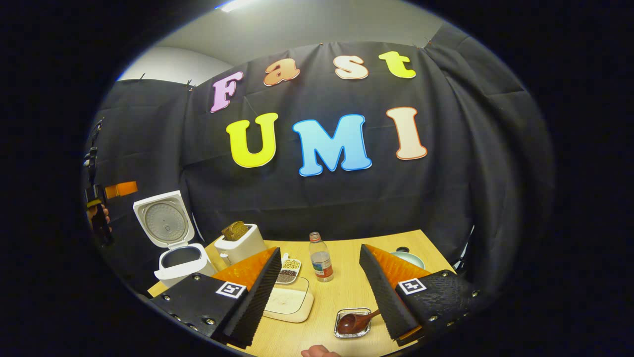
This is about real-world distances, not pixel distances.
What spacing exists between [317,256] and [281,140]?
607 mm

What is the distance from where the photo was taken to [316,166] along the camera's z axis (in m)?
0.737

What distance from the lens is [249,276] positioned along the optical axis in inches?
3.28

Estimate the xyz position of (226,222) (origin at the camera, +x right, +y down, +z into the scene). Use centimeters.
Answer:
(-56.8, 29.3, 84.6)

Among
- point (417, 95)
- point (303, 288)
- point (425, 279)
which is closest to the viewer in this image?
point (425, 279)

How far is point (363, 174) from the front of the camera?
71.2 cm

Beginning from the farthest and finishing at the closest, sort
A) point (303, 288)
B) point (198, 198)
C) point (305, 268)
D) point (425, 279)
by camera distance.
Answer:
point (198, 198)
point (305, 268)
point (303, 288)
point (425, 279)

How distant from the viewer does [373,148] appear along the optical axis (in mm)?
692

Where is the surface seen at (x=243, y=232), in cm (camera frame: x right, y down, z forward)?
(-29.0, 22.7, 55.0)

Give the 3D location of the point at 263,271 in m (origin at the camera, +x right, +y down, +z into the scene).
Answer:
(-0.039, 0.074, 0.092)

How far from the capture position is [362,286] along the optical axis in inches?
14.63

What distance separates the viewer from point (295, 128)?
0.727 meters

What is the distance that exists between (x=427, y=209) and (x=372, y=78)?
0.844m

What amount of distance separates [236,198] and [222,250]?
1.376ft

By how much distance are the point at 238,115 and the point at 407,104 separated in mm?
921

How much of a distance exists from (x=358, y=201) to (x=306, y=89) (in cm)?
68.8

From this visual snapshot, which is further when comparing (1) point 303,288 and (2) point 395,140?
(2) point 395,140

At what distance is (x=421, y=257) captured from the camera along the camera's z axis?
42.1 centimetres

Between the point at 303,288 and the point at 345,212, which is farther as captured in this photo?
the point at 345,212

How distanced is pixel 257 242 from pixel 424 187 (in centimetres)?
82.9

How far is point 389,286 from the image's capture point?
0.068 meters

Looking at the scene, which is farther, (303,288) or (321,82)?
(321,82)

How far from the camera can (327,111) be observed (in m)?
0.702
